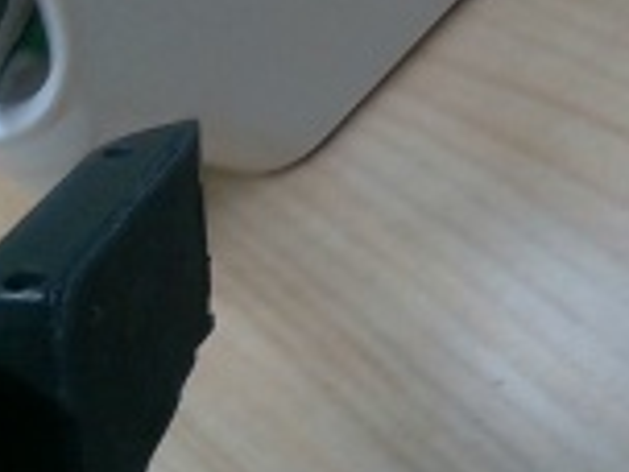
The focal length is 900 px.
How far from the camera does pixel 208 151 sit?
178 millimetres

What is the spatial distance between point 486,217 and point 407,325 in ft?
0.092

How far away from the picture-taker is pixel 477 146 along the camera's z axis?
0.625 ft

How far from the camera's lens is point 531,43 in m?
0.204

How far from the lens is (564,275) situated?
16.8 centimetres

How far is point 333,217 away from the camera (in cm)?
18.9

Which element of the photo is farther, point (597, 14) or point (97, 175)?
point (597, 14)

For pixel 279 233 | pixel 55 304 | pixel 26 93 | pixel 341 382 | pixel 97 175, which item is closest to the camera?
pixel 55 304

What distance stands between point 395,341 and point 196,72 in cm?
6.1

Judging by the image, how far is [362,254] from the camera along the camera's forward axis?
0.597 feet

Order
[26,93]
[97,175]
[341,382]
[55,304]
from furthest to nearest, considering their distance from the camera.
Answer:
[341,382]
[26,93]
[97,175]
[55,304]

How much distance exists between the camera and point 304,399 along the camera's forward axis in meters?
0.167

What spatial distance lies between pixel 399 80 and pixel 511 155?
0.035 metres

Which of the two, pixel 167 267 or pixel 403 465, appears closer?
pixel 167 267

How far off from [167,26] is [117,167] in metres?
0.065

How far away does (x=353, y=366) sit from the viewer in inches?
6.65

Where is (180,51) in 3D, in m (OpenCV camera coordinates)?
(-0.022, -0.031, 0.154)

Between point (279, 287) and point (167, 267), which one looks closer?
point (167, 267)

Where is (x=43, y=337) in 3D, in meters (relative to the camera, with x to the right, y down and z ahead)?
(-0.020, 0.007, 0.069)

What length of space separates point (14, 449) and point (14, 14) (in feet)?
0.303

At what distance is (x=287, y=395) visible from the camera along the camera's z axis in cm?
16.9

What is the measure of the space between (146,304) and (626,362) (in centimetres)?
10.0

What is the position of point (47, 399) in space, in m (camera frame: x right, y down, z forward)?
(-0.020, 0.012, 0.071)
